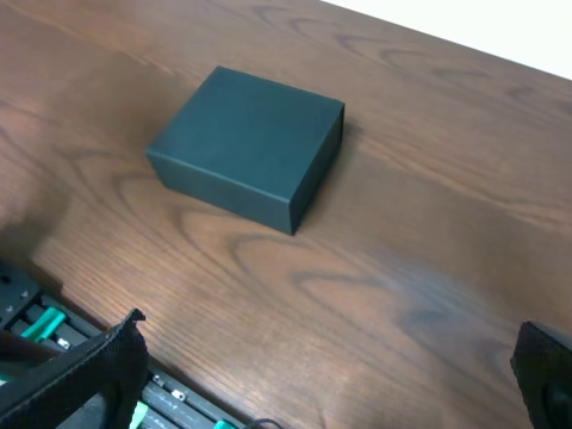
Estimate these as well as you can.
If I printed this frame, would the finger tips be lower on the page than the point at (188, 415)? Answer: No.
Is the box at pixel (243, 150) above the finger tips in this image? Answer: Yes.
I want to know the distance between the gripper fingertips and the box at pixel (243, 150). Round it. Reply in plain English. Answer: The separation between the fingertips and the box measures 0.41 metres.
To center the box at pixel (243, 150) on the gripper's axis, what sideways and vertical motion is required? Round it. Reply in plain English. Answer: The alignment correction needed for the box at pixel (243, 150) in the end effector's frame is 0.11 metres left and 0.06 metres down.
